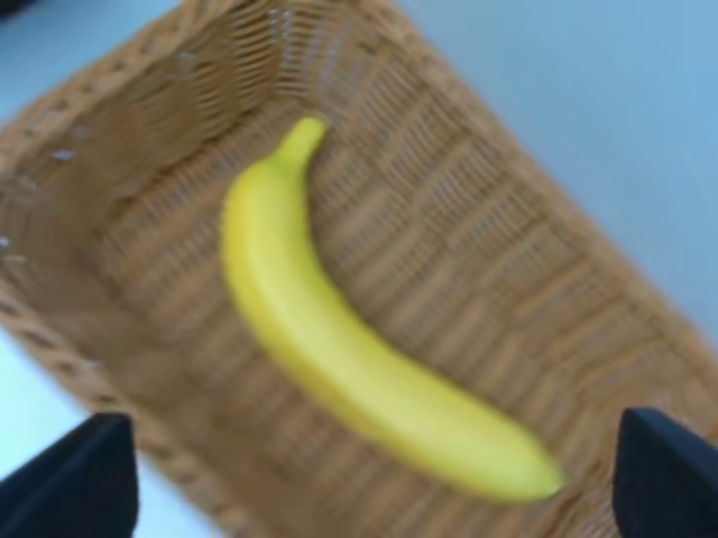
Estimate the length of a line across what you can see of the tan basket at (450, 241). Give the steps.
Real span ≈ 18.2 cm
Opposite edges: (160, 468), (515, 143)
Span in the image = √((515 − 160)² + (468 − 143)²) = 481 px
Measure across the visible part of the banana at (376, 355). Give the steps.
Real span ≈ 16.3 cm
Opposite edges: (249, 168), (470, 492)
Span in the image = √((470 − 249)² + (492 − 168)²) = 392 px
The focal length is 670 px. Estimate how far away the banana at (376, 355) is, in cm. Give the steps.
Depth = focal length × real span ÷ span in the image = 670 × 16.3 ÷ 392 = 27.9 cm
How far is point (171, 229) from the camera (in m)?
0.292
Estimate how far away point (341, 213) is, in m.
0.315
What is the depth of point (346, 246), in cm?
31.3
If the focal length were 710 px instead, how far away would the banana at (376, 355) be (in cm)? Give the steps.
Depth = focal length × real span ÷ span in the image = 710 × 16.3 ÷ 392 = 29.5 cm
